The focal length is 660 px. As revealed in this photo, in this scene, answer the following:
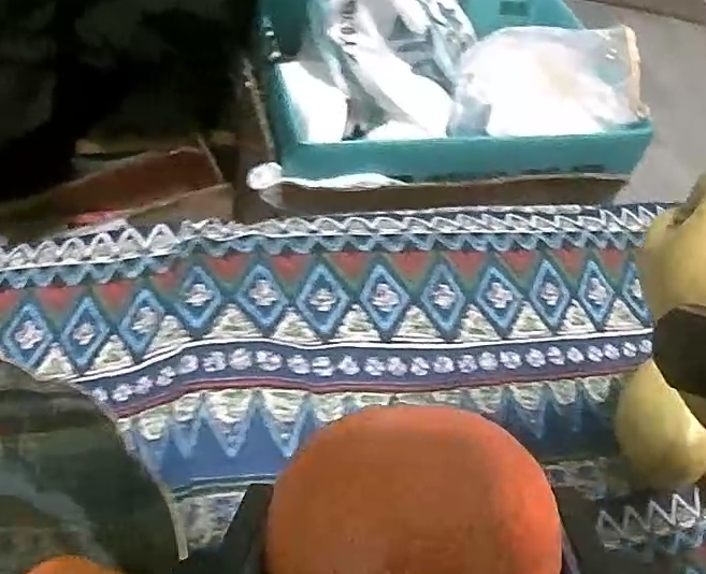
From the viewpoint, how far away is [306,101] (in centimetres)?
57.9

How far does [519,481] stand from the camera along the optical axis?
9.4 cm

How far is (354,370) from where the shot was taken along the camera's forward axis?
345mm

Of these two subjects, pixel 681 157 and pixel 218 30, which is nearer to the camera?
pixel 218 30

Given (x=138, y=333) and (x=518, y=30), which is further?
(x=518, y=30)

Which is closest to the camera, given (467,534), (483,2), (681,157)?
(467,534)

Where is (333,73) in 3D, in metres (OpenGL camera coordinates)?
(-0.019, 0.191, -0.571)

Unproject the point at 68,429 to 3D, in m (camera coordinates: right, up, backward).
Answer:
(-0.129, -0.062, -0.273)

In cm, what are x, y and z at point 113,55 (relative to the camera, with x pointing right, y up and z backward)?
(-23.5, 22.7, -58.7)

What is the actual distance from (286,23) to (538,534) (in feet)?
1.957

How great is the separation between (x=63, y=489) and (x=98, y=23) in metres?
0.461

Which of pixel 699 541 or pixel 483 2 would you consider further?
pixel 483 2

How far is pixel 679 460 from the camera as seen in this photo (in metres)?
0.303

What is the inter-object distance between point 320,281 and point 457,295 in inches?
3.23

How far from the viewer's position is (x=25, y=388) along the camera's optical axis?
0.278 m

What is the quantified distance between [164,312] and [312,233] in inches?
3.87

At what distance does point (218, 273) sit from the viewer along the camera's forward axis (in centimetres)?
35.8

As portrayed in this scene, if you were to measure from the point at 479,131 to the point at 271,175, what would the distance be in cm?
18.8

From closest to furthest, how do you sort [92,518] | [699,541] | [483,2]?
[92,518]
[699,541]
[483,2]

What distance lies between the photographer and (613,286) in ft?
1.355

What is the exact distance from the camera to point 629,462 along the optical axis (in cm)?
32.8

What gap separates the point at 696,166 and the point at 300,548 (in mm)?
1333

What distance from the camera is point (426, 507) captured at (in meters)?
0.088
